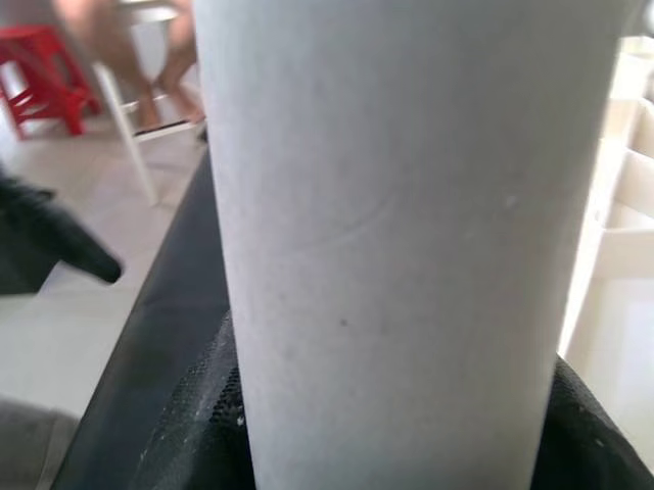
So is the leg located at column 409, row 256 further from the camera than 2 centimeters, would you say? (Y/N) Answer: Y
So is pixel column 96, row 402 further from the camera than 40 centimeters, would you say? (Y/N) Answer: N
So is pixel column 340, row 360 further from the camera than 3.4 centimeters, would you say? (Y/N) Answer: Y
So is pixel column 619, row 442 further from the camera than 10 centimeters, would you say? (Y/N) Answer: N
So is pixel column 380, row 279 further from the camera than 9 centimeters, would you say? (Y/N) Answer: N
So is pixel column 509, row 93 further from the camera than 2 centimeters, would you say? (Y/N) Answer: Y
